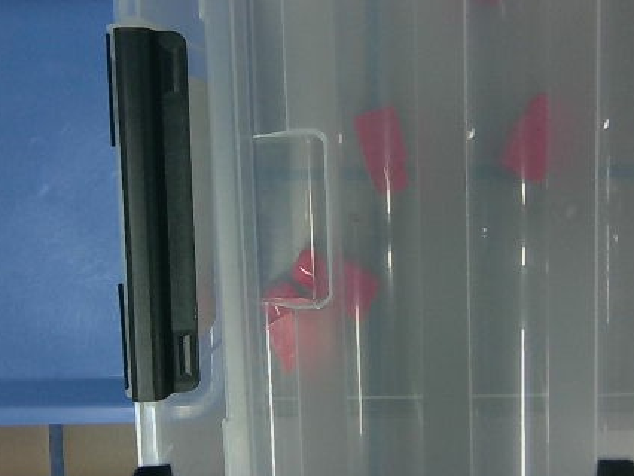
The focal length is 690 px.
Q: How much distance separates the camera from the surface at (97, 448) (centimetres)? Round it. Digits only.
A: 53
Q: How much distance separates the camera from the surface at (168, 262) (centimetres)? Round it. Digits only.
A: 33
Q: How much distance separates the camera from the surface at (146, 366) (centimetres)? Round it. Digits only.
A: 33
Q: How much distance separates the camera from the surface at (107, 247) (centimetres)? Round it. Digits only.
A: 51
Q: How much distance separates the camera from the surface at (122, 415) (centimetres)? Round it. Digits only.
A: 50
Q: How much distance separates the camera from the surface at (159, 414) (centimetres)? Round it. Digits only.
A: 34
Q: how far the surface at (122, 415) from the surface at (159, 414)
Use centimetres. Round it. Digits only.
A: 18
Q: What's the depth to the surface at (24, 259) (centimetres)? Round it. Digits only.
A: 51
